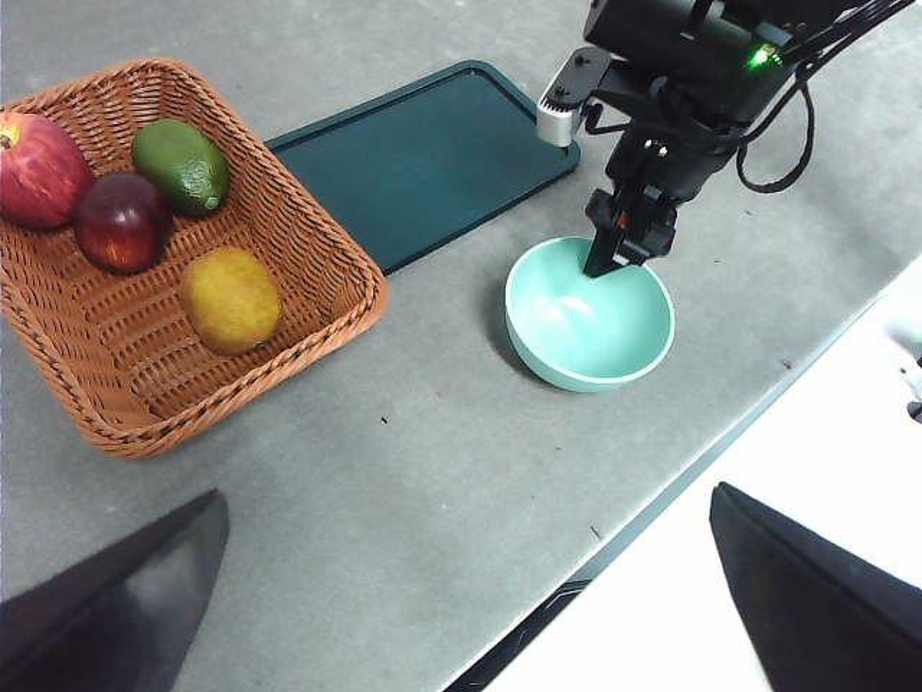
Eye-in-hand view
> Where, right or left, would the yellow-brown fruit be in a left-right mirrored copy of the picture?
right
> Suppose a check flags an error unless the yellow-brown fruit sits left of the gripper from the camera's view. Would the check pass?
yes
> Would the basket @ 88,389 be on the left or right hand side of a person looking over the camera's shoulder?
left
